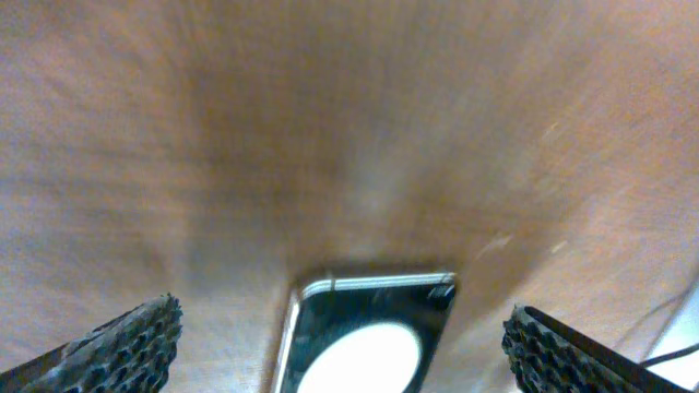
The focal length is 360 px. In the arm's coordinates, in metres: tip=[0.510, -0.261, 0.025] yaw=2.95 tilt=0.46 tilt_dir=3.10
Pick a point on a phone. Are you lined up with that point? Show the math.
Phone: at (347, 306)
Spot straight below the gripper: (309, 267)
Error right in the image ≈ 0.011 m
Error up in the image ≈ -0.015 m
Image right, in the arm's axes = (cos(yaw), sin(yaw)) = (cos(2.95), sin(2.95)) = (-0.982, 0.190)
Image up, in the arm's axes = (-sin(yaw), cos(yaw)) = (-0.190, -0.982)
Move = error right × image right + error up × image up = 0.011 × (-0.982, 0.190) + (-0.015) × (-0.190, -0.982) = (-0.008, 0.017) m
Goal = tip + move = (0.510, -0.261) + (-0.008, 0.017) = (0.502, -0.244) m
Length of the move = √((-0.008)² + 0.017²) = 0.019 m
Lined up (within 0.02 m)? 0.019 < 0.02, so yes
